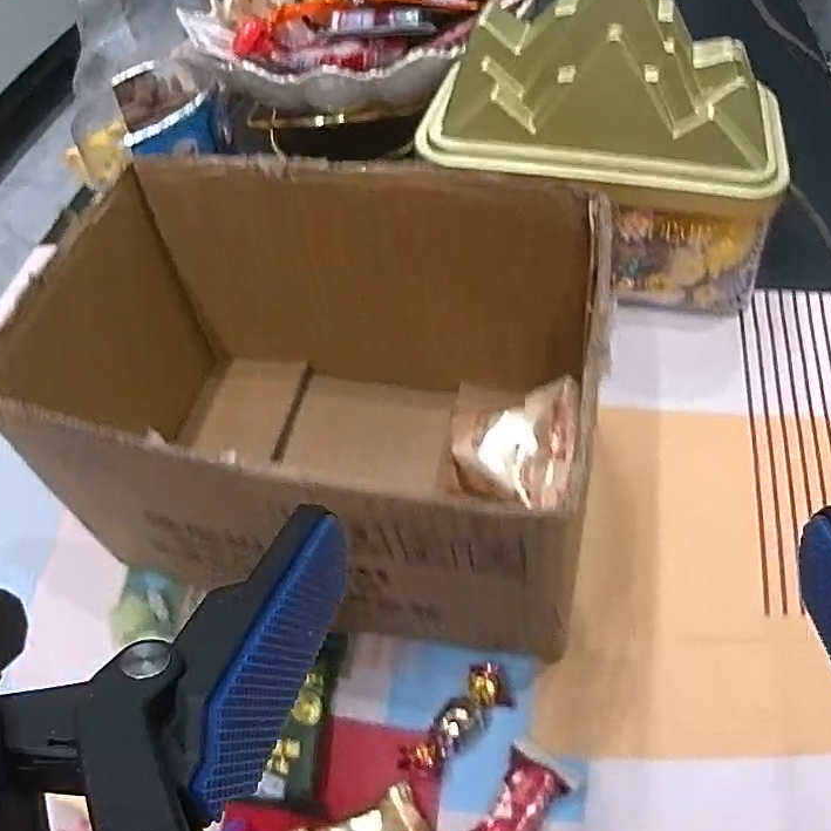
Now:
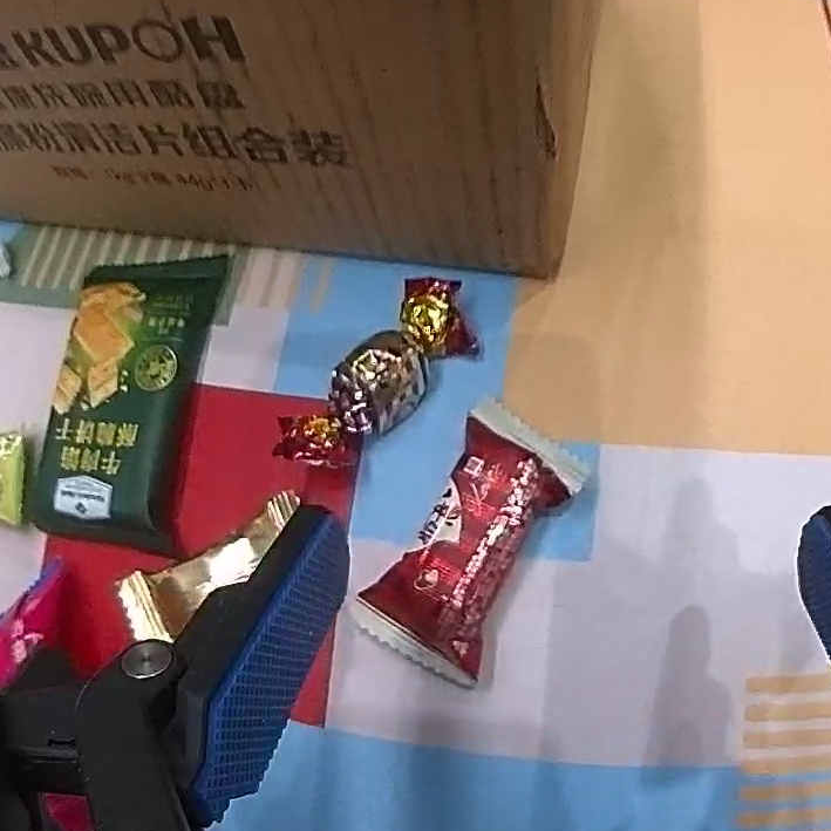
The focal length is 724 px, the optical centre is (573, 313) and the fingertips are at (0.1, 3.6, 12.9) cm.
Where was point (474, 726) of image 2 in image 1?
out of view
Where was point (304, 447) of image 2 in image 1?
[415, 764]
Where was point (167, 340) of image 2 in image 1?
[313, 691]
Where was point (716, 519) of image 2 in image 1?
[666, 799]
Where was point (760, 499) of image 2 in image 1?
[691, 786]
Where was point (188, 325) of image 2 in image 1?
[325, 681]
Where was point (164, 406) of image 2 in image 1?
[315, 731]
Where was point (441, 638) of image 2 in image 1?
out of view
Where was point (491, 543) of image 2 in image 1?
[528, 816]
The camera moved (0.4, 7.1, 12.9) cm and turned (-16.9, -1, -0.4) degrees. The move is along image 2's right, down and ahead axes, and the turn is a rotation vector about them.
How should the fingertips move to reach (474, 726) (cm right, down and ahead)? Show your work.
In image 1: out of view, so can't triangulate
Estimated depth ≈ 15.1 cm
Right of the camera ≈ -2.3 cm
Down from the camera ≈ 9.8 cm
Offset = (right, down, depth) - fingertips = (-2.3, 9.8, 15.1) - (0.1, 3.6, 12.9) = (-2.4, 6.2, 2.2) cm
If I closed now, would that point be between the fingertips? no
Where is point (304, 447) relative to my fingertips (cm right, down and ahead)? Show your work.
In image 1: (415, 764)
Lens distortion: too large to triangulate
Estimated depth ≈ 16.3 cm
Right of the camera ≈ -6.5 cm
Down from the camera ≈ 3.2 cm
Offset = (right, down, depth) - fingertips = (-6.5, 3.2, 16.3) - (0.1, 3.6, 12.9) = (-6.6, -0.4, 3.4) cm
If I closed now, would that point be between the fingertips? no
